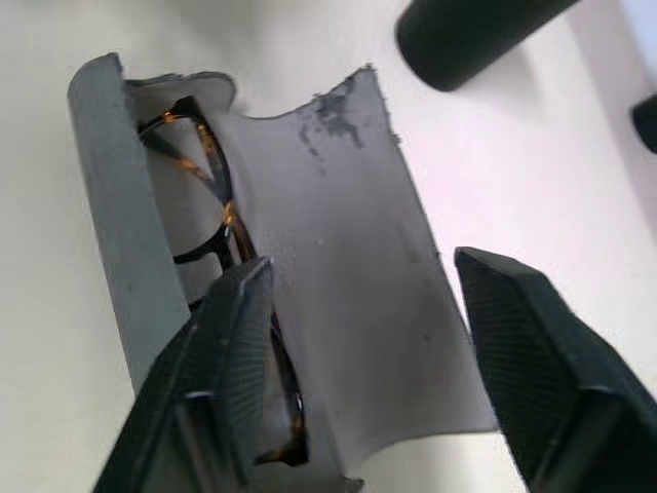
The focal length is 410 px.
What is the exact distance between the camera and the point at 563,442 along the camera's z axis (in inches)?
2.41

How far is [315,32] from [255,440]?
20.9 centimetres

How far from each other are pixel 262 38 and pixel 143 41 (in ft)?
0.192

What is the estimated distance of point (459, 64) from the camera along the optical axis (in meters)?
0.230

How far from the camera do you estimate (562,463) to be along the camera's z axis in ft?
0.206

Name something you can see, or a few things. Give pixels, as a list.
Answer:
- open grey case (339, 267)

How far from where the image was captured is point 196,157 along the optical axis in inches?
5.72

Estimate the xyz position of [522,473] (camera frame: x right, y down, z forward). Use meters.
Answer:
(0.036, 0.041, 0.072)

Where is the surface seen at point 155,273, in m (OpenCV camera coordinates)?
(-0.041, 0.007, 0.097)

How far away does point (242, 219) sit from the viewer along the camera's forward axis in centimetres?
14.2

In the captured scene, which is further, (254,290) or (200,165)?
(200,165)

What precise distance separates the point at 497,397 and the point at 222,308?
0.184 ft

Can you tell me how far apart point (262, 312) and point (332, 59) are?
175 millimetres

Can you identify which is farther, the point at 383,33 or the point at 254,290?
the point at 383,33

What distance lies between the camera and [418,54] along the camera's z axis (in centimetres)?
24.1

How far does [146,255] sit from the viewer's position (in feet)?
0.325

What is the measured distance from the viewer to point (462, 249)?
4.04 inches

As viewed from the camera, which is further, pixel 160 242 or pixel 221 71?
pixel 221 71
